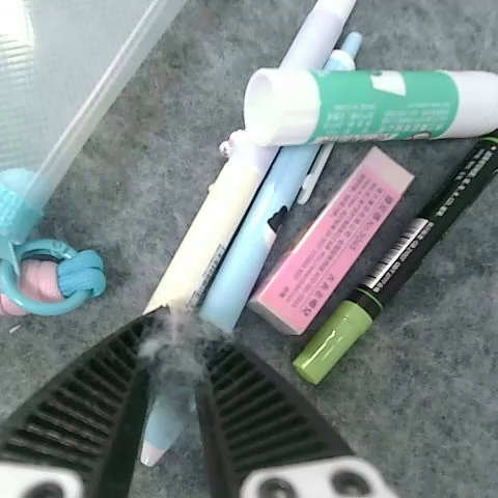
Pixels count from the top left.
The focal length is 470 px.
1. If I poke the left side of the cream pen at pixel [204, 233], as seen in the image, does it move closer to the pink eraser?
Yes.
2. If I stand where the camera is, which way do I move my hand to go from the cream pen at pixel [204, 233] to the pink eraser, right or left?
Right.
